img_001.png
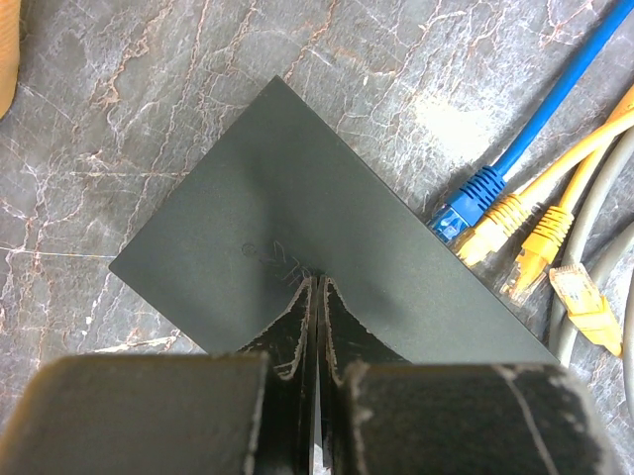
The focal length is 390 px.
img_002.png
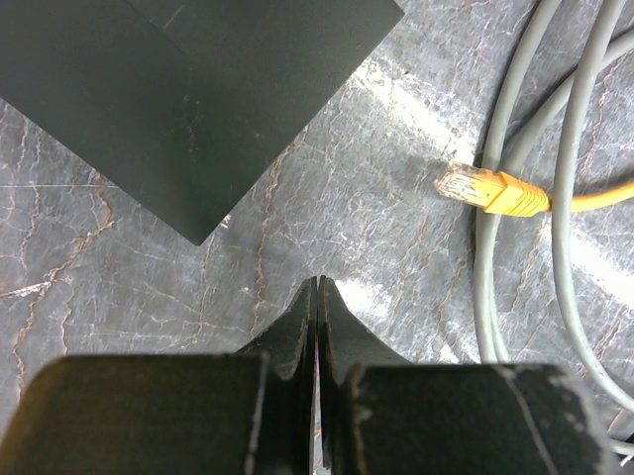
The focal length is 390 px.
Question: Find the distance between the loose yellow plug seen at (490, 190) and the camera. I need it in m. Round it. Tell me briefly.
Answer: I'd estimate 0.14 m.

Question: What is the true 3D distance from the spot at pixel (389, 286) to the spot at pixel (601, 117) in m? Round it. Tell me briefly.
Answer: Close to 0.11 m.

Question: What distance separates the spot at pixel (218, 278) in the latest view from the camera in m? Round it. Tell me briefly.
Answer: Maybe 0.16 m.

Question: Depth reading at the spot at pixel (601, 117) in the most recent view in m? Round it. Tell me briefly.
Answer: Around 0.16 m.

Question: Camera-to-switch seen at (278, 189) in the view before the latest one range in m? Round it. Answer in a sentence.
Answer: The switch seen at (278, 189) in the view before the latest one sits about 0.15 m away.

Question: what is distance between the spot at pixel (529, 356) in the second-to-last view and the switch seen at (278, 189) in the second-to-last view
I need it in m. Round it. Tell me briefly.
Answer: About 0.13 m.

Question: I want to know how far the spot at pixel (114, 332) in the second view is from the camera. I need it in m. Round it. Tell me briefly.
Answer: Its depth is about 0.16 m.

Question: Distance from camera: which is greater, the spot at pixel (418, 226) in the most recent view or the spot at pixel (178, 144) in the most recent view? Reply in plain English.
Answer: Farther: the spot at pixel (418, 226) in the most recent view

